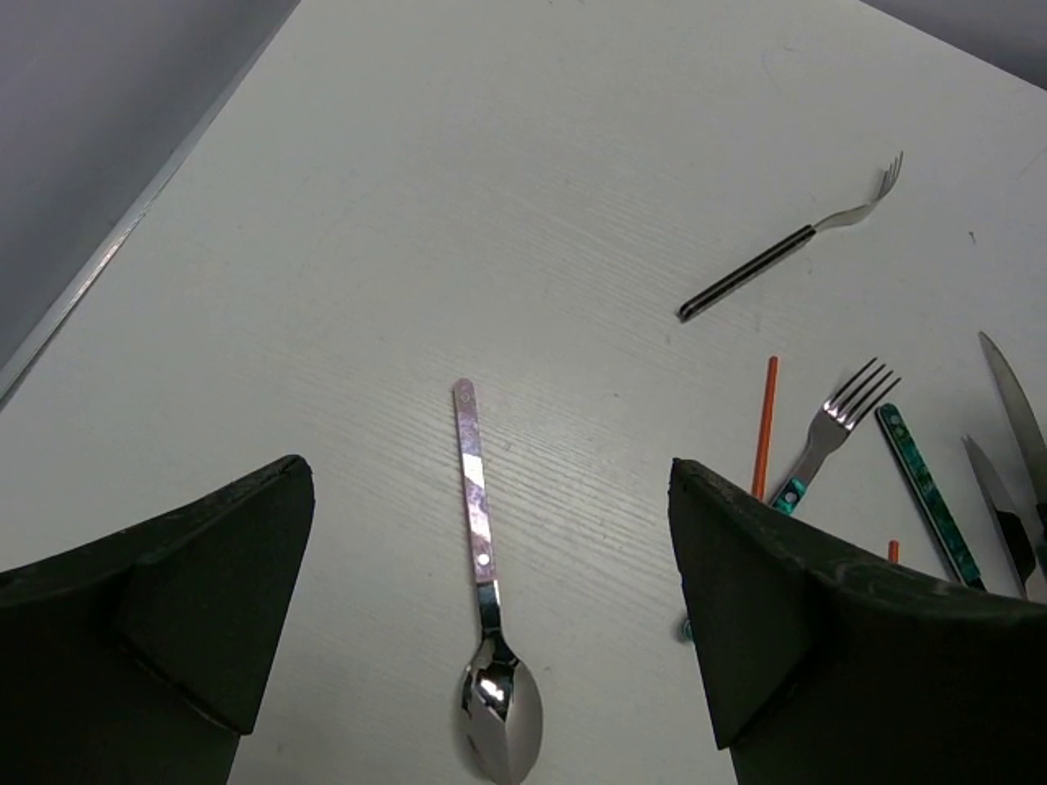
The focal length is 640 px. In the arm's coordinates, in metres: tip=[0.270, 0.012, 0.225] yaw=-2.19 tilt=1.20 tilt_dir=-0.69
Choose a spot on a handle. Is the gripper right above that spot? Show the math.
Handle: at (802, 236)
Going straight down, the gripper lands at: (433, 546)
Offset right in the image ≈ 0.239 m
Offset up in the image ≈ 0.206 m
Image right, in the arm's axes = (cos(yaw), sin(yaw)) = (cos(-2.19), sin(-2.19)) = (-0.580, -0.814)
Image up, in the arm's axes = (-sin(yaw), cos(yaw)) = (0.814, -0.580)
Move = offset right * image right + offset up * image up = 0.239 * (-0.580, -0.814) + 0.206 * (0.814, -0.580) = (0.029, -0.314) m
New position = tip + move = (0.270, 0.012) + (0.029, -0.314) = (0.299, -0.302) m
Distance to move = sqrt(0.029^2 + (-0.314)^2) = 0.315 m
Lined up (within 0.02 m)? 0.315 >= 0.02, so no
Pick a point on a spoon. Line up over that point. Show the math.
Spoon: at (499, 690)
Going straight down, the gripper lands at: (433, 546)
Offset right in the image ≈ 0.033 m
Offset up in the image ≈ -0.071 m
Image right, in the arm's axes = (cos(yaw), sin(yaw)) = (cos(-2.19), sin(-2.19)) = (-0.580, -0.814)
Image up, in the arm's axes = (-sin(yaw), cos(yaw)) = (0.814, -0.580)
Move = offset right * image right + offset up * image up = 0.033 * (-0.580, -0.814) + (-0.071) * (0.814, -0.580) = (-0.077, 0.014) m
New position = tip + move = (0.270, 0.012) + (-0.077, 0.014) = (0.193, 0.026) m
Distance to move = sqrt((-0.077)^2 + 0.014^2) = 0.078 m
Already lined up (within 0.02 m)? 0.078 >= 0.02, so no
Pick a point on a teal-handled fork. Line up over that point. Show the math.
Teal-handled fork: at (862, 391)
Going straight down, the gripper lands at: (433, 546)
Offset right in the image ≈ 0.274 m
Offset up in the image ≈ 0.102 m
Image right, in the arm's axes = (cos(yaw), sin(yaw)) = (cos(-2.19), sin(-2.19)) = (-0.580, -0.814)
Image up, in the arm's axes = (-sin(yaw), cos(yaw)) = (0.814, -0.580)
Move = offset right * image right + offset up * image up = 0.274 * (-0.580, -0.814) + 0.102 * (0.814, -0.580) = (-0.076, -0.282) m
New position = tip + move = (0.270, 0.012) + (-0.076, -0.282) = (0.194, -0.270) m
Distance to move = sqrt((-0.076)^2 + (-0.282)^2) = 0.292 m
Already lined up (within 0.02 m)? 0.292 >= 0.02, so no
